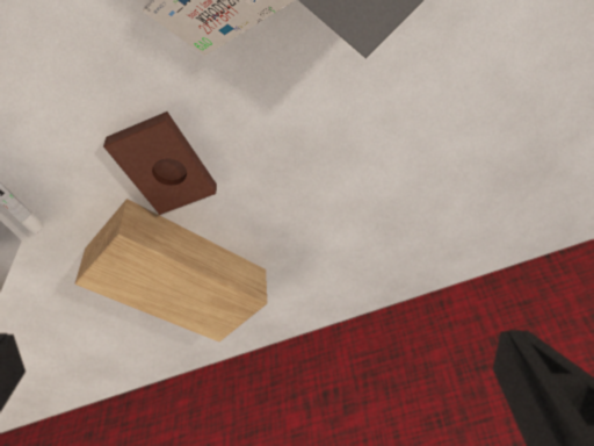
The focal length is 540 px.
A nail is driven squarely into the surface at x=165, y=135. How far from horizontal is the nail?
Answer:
89°
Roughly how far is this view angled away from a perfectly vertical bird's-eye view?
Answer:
44°
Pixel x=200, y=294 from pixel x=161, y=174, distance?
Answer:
9.7 centimeters
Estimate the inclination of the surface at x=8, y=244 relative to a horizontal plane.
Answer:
90°
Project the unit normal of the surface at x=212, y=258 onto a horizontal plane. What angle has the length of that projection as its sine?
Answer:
90°
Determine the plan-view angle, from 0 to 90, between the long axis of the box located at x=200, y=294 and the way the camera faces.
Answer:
44°
